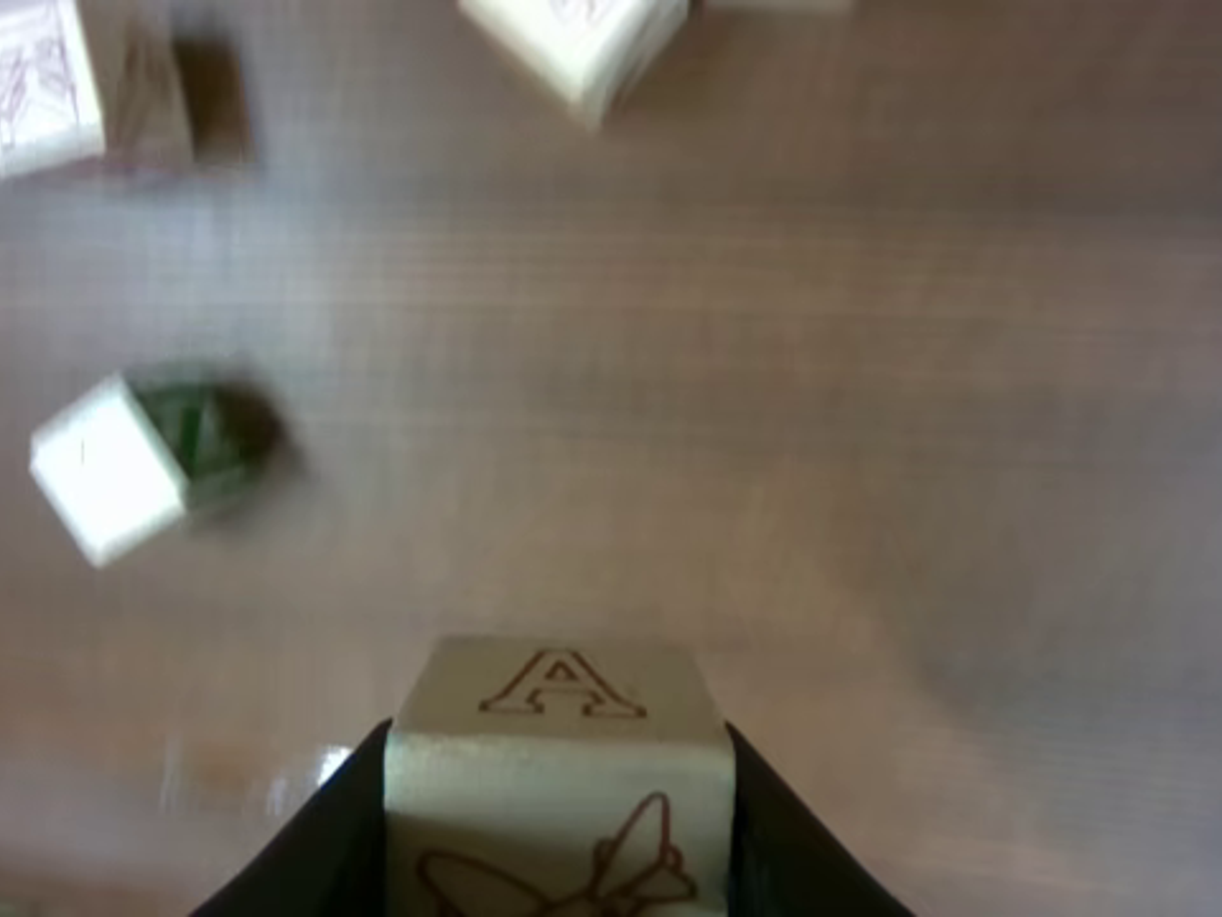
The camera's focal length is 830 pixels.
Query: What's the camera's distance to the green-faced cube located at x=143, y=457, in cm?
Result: 17.7
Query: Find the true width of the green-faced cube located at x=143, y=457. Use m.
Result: 0.043
